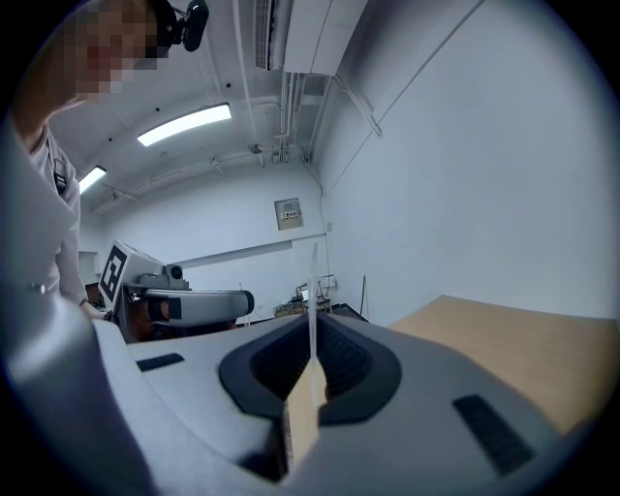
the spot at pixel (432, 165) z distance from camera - 0.6 meters.
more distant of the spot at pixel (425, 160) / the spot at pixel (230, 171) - The spot at pixel (230, 171).
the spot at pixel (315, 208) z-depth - 2.7 meters.
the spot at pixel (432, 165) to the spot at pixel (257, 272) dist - 2.7 meters.
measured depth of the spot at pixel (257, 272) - 2.5 meters.
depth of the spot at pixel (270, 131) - 2.0 meters.
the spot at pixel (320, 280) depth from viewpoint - 2.6 meters.
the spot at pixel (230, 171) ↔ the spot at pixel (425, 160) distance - 3.0 meters.
